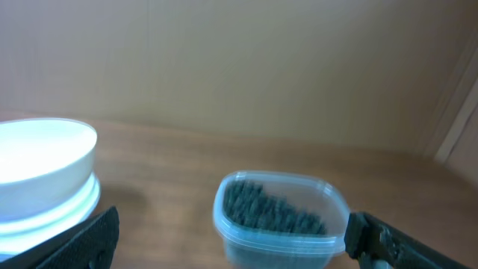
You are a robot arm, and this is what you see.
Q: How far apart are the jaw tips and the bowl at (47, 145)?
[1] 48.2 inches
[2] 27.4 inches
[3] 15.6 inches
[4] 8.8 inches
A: 3
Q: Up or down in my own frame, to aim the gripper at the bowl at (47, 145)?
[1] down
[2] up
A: 1
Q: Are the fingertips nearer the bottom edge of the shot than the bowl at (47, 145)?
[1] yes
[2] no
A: 1
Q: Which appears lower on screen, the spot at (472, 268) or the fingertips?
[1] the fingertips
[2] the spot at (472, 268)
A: 2
